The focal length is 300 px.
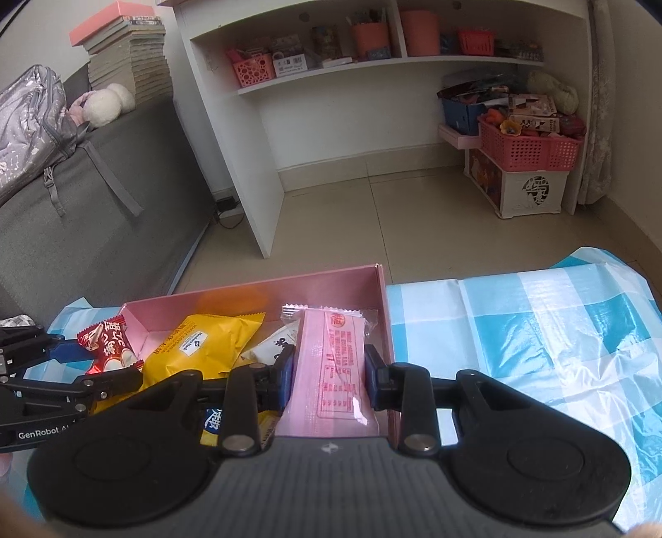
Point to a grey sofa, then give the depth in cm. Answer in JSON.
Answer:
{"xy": [104, 198], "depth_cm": 53.2}

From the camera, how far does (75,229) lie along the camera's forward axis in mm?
451

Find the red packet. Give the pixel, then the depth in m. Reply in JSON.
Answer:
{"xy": [110, 345], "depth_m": 0.187}

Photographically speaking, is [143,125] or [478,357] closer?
[478,357]

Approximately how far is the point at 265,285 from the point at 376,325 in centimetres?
8.9

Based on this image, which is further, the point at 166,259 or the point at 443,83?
the point at 443,83

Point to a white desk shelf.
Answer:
[290,82]

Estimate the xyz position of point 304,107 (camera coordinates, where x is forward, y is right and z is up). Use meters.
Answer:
(0.934, -0.081, 0.596)

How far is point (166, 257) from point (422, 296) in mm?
741

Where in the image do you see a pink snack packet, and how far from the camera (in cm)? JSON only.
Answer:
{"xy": [335, 364], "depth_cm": 12.1}

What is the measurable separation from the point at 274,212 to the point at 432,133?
2.111ft

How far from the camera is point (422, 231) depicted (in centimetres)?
82.5

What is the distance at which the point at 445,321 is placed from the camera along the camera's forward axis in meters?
0.224

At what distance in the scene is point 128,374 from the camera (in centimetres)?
15.2

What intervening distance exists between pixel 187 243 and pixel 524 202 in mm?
1020

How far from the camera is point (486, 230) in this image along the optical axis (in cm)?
77.5

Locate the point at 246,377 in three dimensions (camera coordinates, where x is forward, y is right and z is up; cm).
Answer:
(8.6, -2.4, -2.8)

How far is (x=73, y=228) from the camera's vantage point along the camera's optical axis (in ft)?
1.460

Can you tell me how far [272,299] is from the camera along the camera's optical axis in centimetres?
24.3

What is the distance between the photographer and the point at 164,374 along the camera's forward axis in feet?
0.578

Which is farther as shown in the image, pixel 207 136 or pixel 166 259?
pixel 207 136
